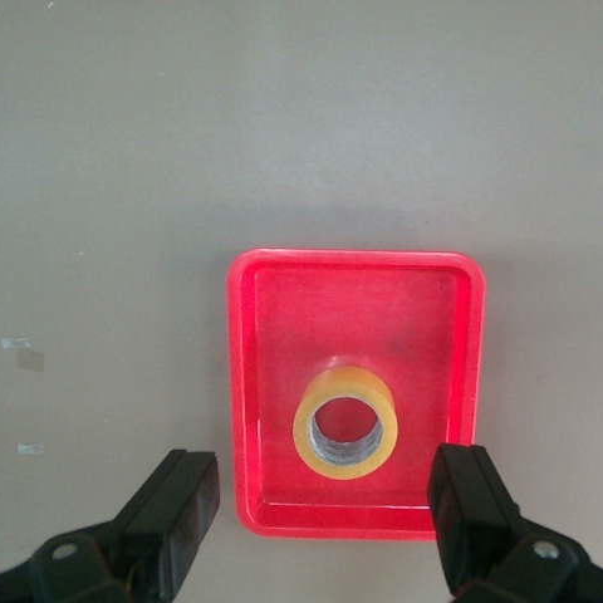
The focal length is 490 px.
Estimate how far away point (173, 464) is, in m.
0.175
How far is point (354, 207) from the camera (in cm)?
51.1
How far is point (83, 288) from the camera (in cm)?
53.3
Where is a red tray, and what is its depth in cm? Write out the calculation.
Pixel: (269, 378)
Opposite edges: (231, 392), (478, 397)
Apparent size = √((478 - 231)² + (397 - 392)²) = 247 px
True size ≈ 26.5 cm
Depth = focal length · true size / apparent size = 490 · 26.5 / 247 = 52.6 cm
